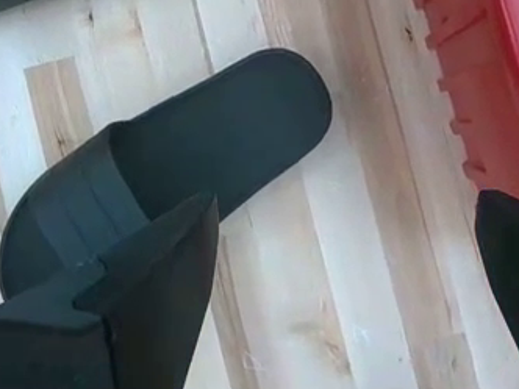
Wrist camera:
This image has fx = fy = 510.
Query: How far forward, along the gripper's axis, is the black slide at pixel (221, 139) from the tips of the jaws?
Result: 8.5in
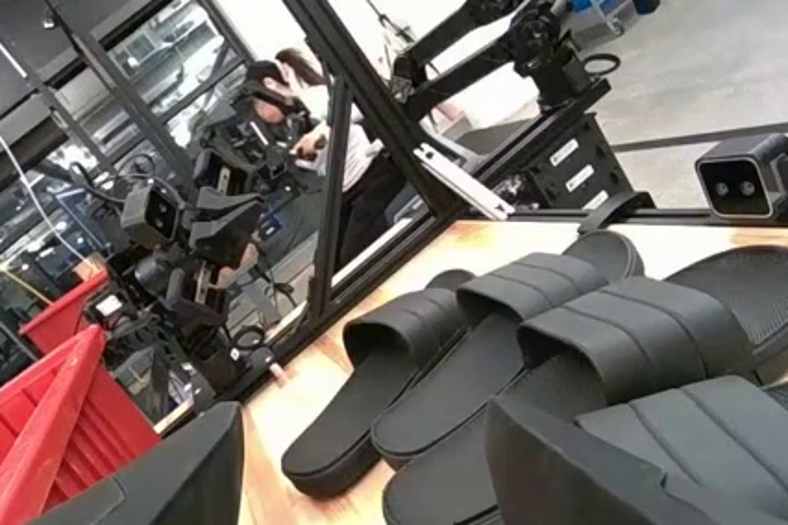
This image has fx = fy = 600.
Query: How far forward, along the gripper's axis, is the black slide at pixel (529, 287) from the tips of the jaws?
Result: 12.0in
